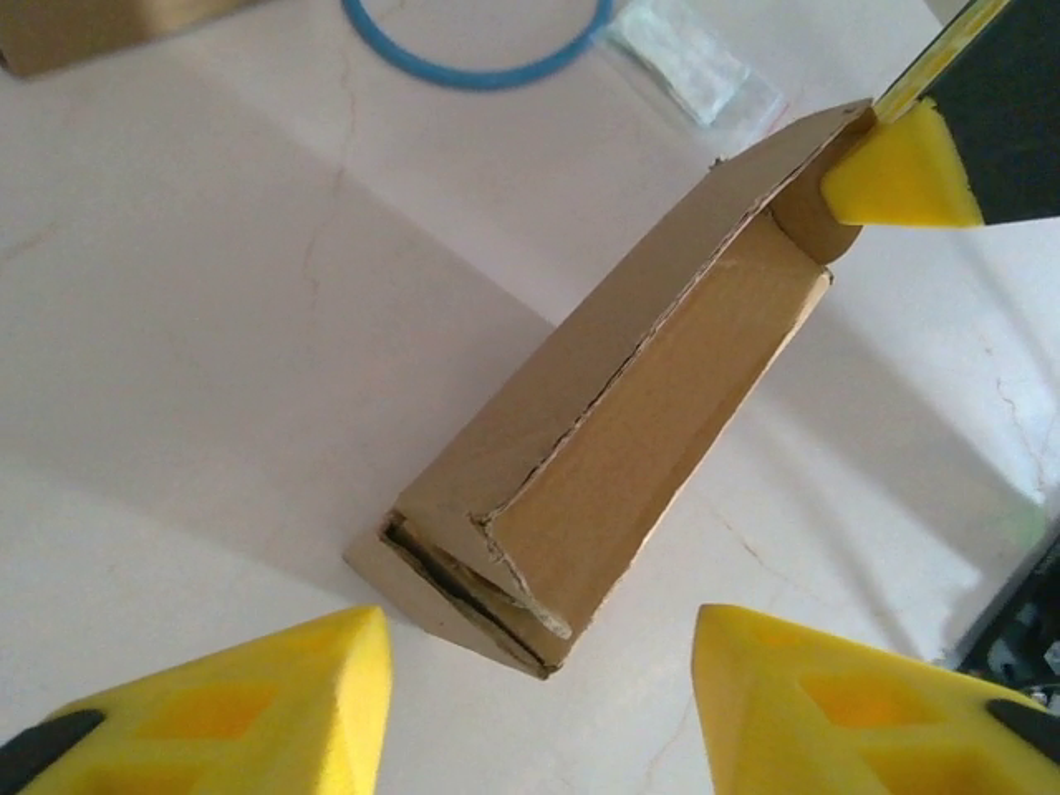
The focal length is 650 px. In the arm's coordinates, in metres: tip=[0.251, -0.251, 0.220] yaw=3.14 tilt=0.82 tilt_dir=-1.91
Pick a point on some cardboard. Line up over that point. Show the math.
Cardboard: at (45, 33)
Where the gripper would land: (381, 618)
Error right in the image: about -0.159 m
Error up in the image: about 0.238 m
Image right, in the arm's axes = (cos(yaw), sin(yaw)) = (cos(3.14), sin(3.14)) = (-1.000, 0.002)
Image up, in the arm's axes = (-sin(yaw), cos(yaw)) = (-0.002, -1.000)
Move = error right * image right + error up * image up = -0.159 * (-1.000, 0.002) + 0.238 * (-0.002, -1.000) = (0.159, -0.238) m
Target = tip + move = (0.251, -0.251) + (0.159, -0.238) = (0.410, -0.489) m
Length of the move = sqrt(0.159^2 + (-0.238)^2) = 0.286 m
Lined up before moving (within 0.02 m)? 0.286 >= 0.02, so no
